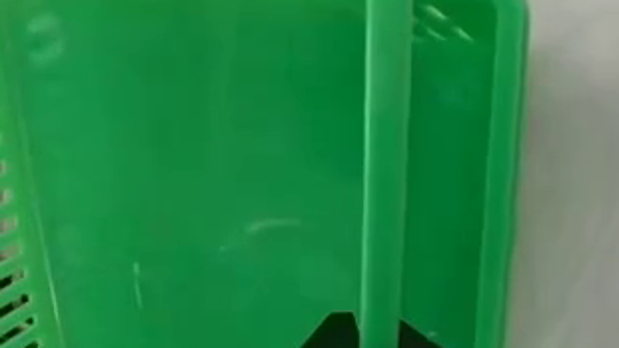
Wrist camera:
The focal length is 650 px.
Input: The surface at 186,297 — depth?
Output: 20.8 centimetres
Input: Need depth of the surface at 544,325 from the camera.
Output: 19.9 centimetres
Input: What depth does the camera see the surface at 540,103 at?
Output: 18.8 centimetres
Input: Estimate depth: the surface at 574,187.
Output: 18.8 centimetres
